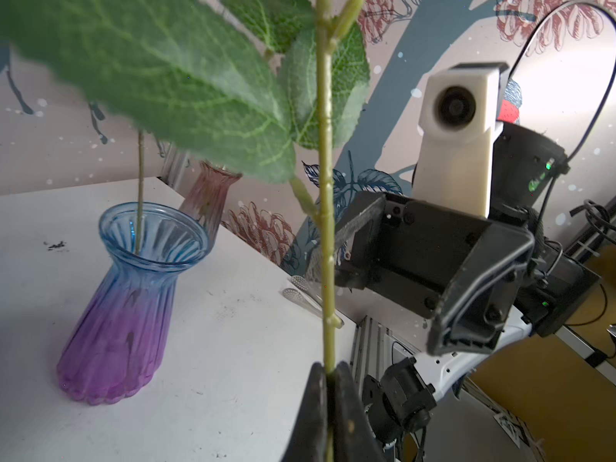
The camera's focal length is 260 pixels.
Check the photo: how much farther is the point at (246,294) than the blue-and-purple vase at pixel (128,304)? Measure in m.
0.316 metres
